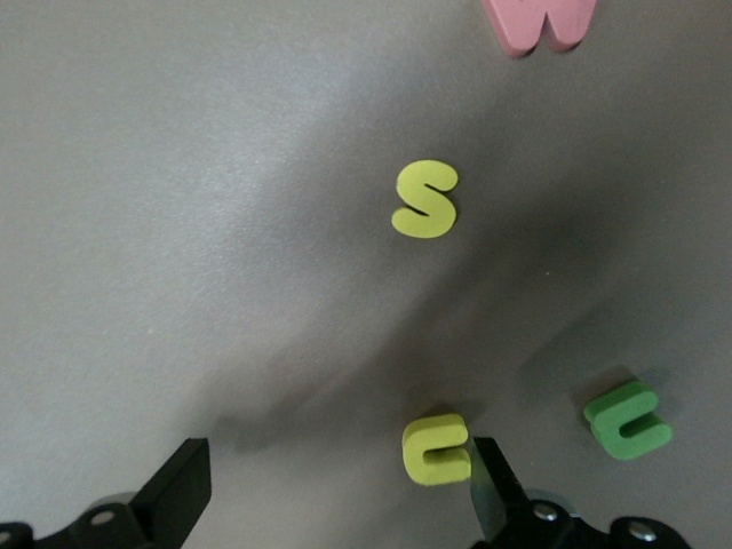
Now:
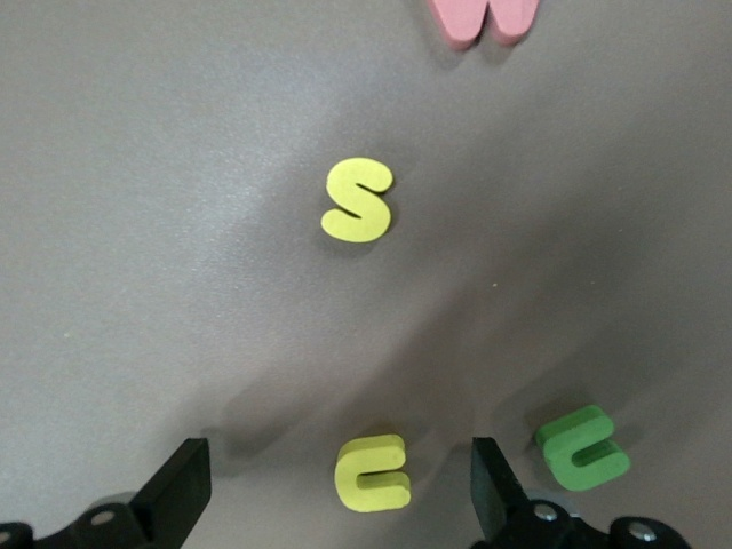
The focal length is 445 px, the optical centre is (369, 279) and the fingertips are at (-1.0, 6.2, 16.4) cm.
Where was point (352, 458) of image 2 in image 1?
[418, 437]
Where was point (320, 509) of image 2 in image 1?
[389, 484]
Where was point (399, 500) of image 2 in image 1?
[462, 473]
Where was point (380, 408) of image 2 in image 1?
[440, 390]
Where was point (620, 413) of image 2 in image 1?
[664, 386]
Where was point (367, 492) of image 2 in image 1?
[432, 467]
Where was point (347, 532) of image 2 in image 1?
[416, 504]
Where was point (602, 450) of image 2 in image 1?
[647, 421]
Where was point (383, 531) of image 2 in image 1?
[451, 501]
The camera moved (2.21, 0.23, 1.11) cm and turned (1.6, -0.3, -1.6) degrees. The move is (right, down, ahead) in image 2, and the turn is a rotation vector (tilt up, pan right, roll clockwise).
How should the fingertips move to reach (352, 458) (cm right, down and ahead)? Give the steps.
In image 1: (418, 437)
Lens distortion: small
Without the rotation = (418, 437) rotated by (-1.6, 0.3, 1.6) degrees = (416, 453)
Parallax in x = 416 − 352 = 64 px
Pixels from centre = 416 − 369 = 47 px
Depth = (focal length × move right − pixels from centre × move ahead) / parallax = (445 × 2.21 − 47 × 1.11) / 64 = (983.45 − 52.17) / 64 = 931.28 / 64 = 14.6 cm
Right of the camera = (x − centre x) × depth / focal length = (352 − 369) × 14.6 / 445 = -0.6 cm
Down from the camera = (y − centre y) × depth / focal length = (458 − 279) × 14.6 / 445 = 5.9 cm
From the fingertips = (right, down, depth) − fingertips = (-0.6, 5.9, 14.6) − (-1.0, 6.2, 16.4) = (0.4, -0.3, -1.8) cm
If I closed now, would that point be between the fingertips? yes
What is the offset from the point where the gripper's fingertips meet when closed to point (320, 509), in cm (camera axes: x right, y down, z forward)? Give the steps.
In image 1: (389, 484)
Lens distortion: small
Without the rotation = (389, 484) rotated by (-1.6, 0.3, 1.6) degrees = (386, 500)
Parallax in x = 386 − 320 = 66 px
Pixels from centre = 386 − 369 = 17 px
Depth = (focal length × move right − pixels from centre × move ahead) / parallax = (445 × 2.21 − 17 × 1.11) / 66 = (983.45 − 18.87) / 66 = 964.58 / 66 = 14.6 cm
Right of the camera = (x − centre x) × depth / focal length = (320 − 369) × 14.6 / 445 = -1.6 cm
Down from the camera = (y − centre y) × depth / focal length = (509 − 279) × 14.6 / 445 = 7.5 cm
From the fingertips = (right, down, depth) − fingertips = (-1.6, 7.5, 14.6) − (-1.0, 6.2, 16.4) = (-0.6, 1.3, -1.8) cm
If I closed now, would that point be between the fingertips? maybe
